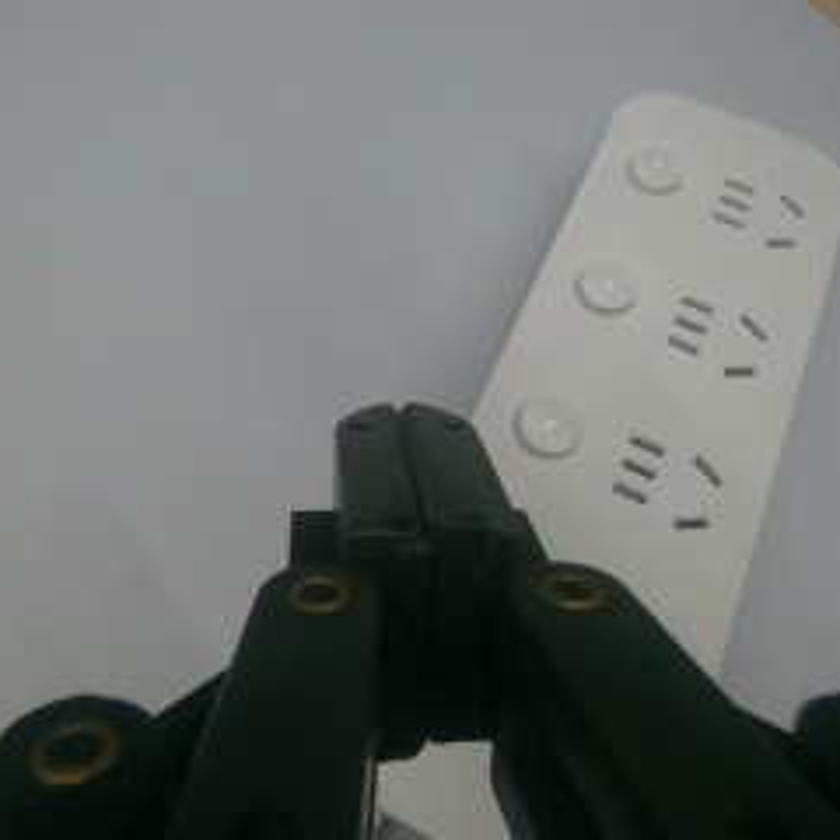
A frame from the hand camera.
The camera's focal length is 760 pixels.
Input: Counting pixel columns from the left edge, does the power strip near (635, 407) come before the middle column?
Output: No.
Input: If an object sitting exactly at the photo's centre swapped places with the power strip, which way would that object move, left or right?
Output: Right.
